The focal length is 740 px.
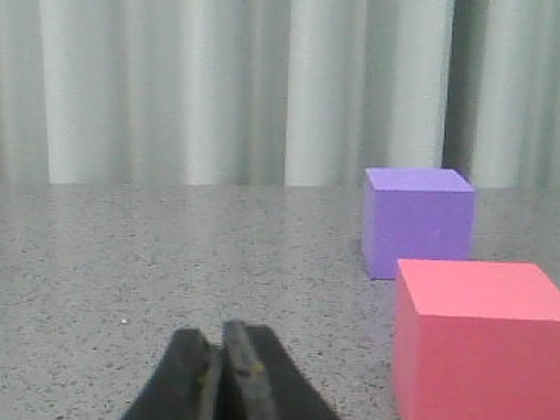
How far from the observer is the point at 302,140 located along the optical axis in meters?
0.715

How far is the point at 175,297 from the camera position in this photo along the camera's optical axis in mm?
452

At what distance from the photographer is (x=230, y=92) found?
719 mm

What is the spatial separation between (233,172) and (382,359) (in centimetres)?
39.1

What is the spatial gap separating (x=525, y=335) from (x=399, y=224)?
196 mm

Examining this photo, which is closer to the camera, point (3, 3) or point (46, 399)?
point (46, 399)

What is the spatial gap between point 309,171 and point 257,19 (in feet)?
0.507

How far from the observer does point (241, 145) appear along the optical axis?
74.1 cm

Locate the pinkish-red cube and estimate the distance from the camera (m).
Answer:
[486,359], 0.291 m

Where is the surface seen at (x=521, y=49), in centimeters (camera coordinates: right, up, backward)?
(21.9, 14.7, -70.5)

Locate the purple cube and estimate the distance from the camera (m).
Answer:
(419,221), 0.479 m

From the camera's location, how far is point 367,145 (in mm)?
748

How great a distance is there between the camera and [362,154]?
29.49 inches

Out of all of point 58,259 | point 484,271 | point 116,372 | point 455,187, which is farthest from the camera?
point 58,259

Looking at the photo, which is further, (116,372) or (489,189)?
(489,189)

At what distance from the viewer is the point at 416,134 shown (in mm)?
722

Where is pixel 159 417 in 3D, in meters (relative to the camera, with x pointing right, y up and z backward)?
(-0.014, -0.025, -0.088)

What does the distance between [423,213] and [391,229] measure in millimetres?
22

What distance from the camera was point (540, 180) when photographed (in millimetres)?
764
